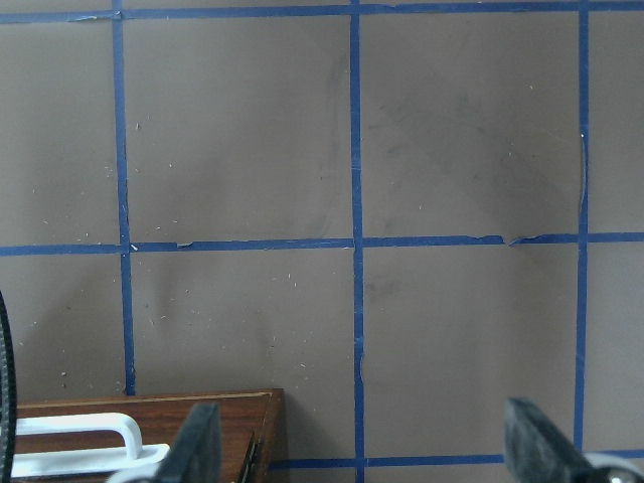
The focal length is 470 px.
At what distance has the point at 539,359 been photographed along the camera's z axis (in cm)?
49.7

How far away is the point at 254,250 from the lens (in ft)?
1.604

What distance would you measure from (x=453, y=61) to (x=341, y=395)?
0.367 metres

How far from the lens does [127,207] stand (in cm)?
48.6

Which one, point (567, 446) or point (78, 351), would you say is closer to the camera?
point (567, 446)

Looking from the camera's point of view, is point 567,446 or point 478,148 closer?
point 567,446

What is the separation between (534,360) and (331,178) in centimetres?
29.0

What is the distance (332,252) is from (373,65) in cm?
19.5

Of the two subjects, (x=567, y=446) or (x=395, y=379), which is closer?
(x=567, y=446)

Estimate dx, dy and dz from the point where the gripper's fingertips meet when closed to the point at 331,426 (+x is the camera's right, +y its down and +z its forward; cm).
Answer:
(-0.3, 13.9, 34.0)

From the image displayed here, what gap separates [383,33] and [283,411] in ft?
1.336

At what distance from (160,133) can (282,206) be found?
0.146 m

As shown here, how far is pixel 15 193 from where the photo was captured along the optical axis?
483 millimetres

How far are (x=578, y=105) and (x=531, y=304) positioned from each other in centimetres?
21.2

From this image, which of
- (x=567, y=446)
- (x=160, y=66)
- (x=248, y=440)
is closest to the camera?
(x=567, y=446)

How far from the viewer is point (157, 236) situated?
19.19 inches

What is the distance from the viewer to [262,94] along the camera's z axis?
47.8 centimetres

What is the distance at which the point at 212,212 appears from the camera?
48.6 cm

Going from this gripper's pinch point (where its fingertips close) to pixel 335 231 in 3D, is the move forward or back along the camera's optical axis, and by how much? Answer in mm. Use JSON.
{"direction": "forward", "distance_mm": 327}

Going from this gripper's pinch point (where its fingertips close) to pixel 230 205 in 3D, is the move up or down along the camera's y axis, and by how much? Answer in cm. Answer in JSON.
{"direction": "up", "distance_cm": 9.7}

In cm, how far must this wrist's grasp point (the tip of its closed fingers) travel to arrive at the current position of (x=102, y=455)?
30.4

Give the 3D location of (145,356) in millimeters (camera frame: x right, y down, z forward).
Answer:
(-189, 121, 496)

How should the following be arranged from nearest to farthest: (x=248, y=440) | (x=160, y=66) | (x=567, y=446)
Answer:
(x=567, y=446) < (x=248, y=440) < (x=160, y=66)

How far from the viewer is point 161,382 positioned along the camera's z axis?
1.634ft

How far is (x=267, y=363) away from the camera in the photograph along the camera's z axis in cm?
49.6

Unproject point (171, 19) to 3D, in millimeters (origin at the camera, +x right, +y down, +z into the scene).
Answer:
(-154, -227, 473)

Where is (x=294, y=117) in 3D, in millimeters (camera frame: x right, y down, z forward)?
(-30, -129, 480)
